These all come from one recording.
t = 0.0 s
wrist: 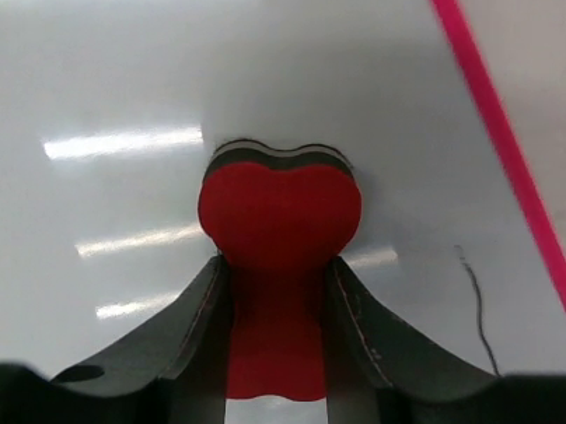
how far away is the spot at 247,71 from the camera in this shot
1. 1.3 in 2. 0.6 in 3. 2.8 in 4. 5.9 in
4
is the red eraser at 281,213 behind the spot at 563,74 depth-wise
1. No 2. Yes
1
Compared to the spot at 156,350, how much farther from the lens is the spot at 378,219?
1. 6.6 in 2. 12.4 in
1
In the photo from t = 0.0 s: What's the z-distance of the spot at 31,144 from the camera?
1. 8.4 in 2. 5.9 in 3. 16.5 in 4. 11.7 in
2
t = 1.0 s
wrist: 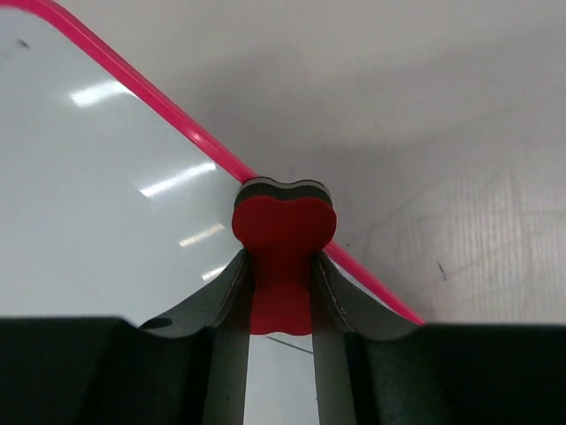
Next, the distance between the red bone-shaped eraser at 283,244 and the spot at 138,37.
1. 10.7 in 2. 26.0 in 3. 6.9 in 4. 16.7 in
1
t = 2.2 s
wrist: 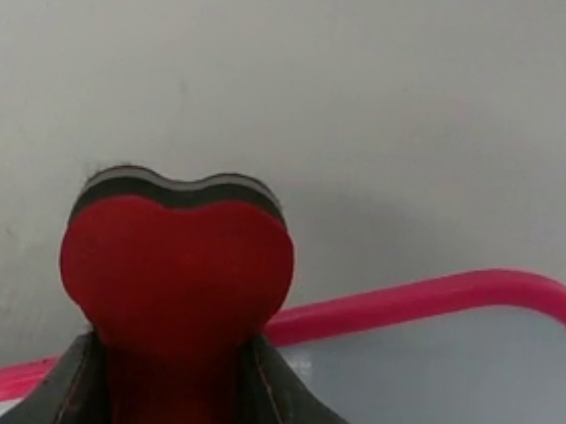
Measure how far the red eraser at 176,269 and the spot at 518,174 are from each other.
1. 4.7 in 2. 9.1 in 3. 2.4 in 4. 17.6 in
2
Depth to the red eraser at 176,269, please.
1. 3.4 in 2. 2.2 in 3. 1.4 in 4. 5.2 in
4
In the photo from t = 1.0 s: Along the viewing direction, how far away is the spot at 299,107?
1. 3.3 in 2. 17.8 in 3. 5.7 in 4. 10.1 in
4
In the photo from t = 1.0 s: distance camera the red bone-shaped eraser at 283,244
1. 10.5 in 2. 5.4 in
2
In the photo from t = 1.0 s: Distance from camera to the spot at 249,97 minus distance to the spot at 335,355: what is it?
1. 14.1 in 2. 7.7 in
2
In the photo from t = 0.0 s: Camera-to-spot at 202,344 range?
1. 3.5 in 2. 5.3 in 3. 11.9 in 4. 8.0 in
1
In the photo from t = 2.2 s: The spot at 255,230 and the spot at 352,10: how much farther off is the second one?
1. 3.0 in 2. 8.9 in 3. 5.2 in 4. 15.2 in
2
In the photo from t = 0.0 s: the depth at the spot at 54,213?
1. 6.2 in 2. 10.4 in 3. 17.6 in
1
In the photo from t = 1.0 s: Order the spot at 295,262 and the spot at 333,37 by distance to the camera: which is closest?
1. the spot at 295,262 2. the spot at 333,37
1
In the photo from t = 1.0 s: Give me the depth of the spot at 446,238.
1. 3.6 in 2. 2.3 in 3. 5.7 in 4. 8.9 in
4
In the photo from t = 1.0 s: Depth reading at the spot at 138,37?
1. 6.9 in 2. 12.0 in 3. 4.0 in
2
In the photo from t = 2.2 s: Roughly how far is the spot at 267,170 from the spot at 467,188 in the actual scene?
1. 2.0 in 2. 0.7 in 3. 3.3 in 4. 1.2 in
3
